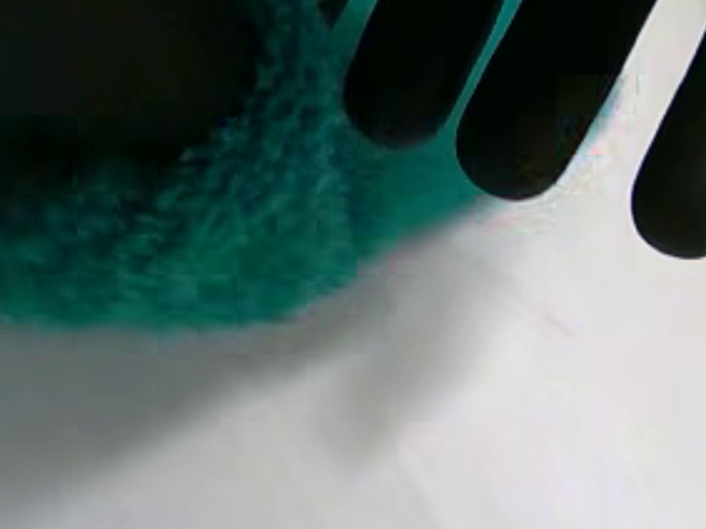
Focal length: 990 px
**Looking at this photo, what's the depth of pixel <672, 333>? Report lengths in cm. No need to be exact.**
About 27 cm

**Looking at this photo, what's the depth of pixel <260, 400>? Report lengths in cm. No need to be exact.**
About 15 cm

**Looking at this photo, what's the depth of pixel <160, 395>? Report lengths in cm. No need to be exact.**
About 14 cm

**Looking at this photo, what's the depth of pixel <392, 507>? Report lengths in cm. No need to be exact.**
About 16 cm

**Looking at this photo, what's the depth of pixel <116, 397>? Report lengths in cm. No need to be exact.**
About 14 cm

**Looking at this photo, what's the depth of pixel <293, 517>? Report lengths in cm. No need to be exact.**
About 15 cm

